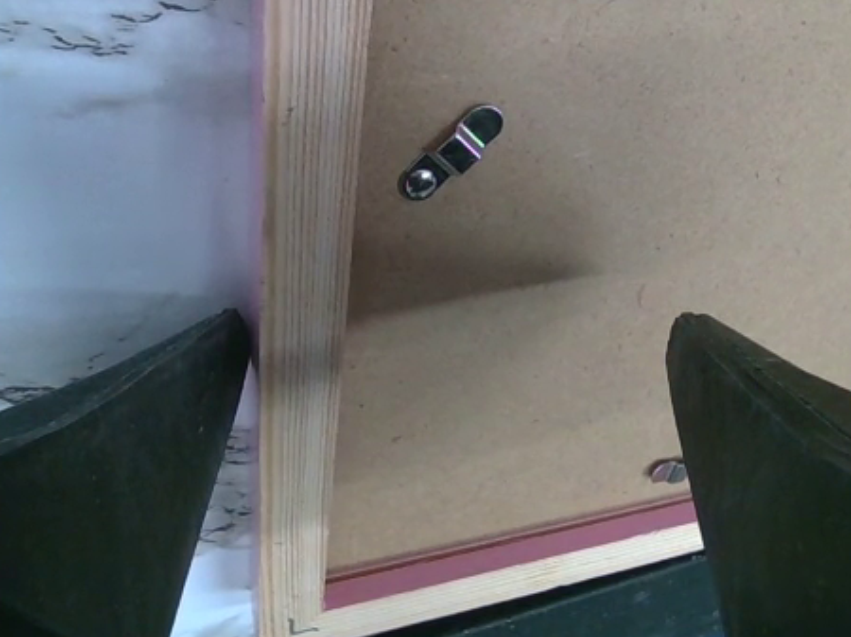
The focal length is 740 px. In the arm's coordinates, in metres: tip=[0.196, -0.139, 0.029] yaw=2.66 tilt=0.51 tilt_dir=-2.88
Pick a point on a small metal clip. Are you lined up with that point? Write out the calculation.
Small metal clip: at (479, 127)
Where the gripper would land: (433, 289)
Error right in the image ≈ 0.011 m
Error up in the image ≈ 0.036 m
Image right, in the arm's axes = (cos(yaw), sin(yaw)) = (cos(2.66), sin(2.66)) = (-0.886, 0.463)
Image up, in the arm's axes = (-sin(yaw), cos(yaw)) = (-0.463, -0.886)
Move = error right × image right + error up × image up = 0.011 × (-0.886, 0.463) + 0.036 × (-0.463, -0.886) = (-0.026, -0.027) m
New position = tip + move = (0.196, -0.139) + (-0.026, -0.027) = (0.170, -0.166) m
Length of the move = √((-0.026)² + (-0.027)²) = 0.037 m
Lined up (within 0.02 m)? 0.037 ≥ 0.02, so no
